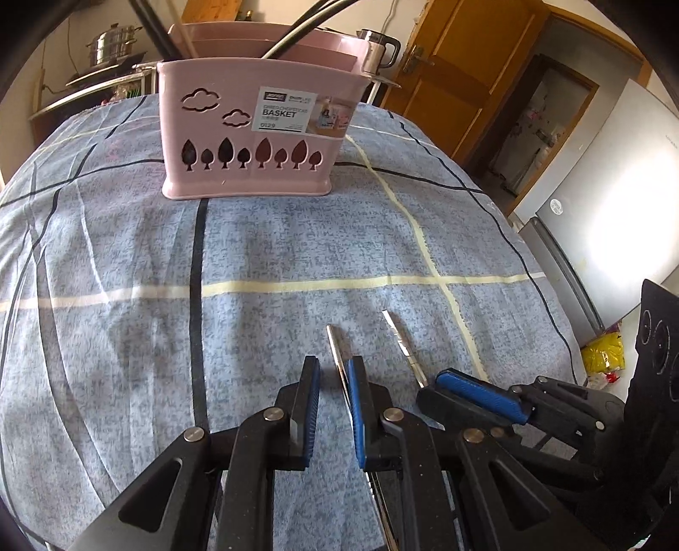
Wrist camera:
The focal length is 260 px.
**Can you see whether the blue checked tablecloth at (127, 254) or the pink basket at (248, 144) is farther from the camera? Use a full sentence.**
Of the blue checked tablecloth at (127, 254) and the pink basket at (248, 144), the more remote from the camera is the pink basket.

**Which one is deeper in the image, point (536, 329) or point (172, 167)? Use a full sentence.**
Comparing how far point (172, 167) and point (536, 329) are from the camera, the farther is point (536, 329).

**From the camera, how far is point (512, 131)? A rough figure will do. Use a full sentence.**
The z-distance from the camera to point (512, 131) is 215 centimeters.

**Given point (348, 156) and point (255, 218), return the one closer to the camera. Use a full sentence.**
Of point (348, 156) and point (255, 218), the camera is closer to point (255, 218).

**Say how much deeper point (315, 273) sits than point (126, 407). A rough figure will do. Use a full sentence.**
With point (126, 407) set to zero depth, point (315, 273) sits at 8 centimeters.

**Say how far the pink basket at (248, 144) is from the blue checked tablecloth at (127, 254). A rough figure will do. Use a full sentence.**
Between the pink basket at (248, 144) and the blue checked tablecloth at (127, 254), the distance is 11 centimeters.

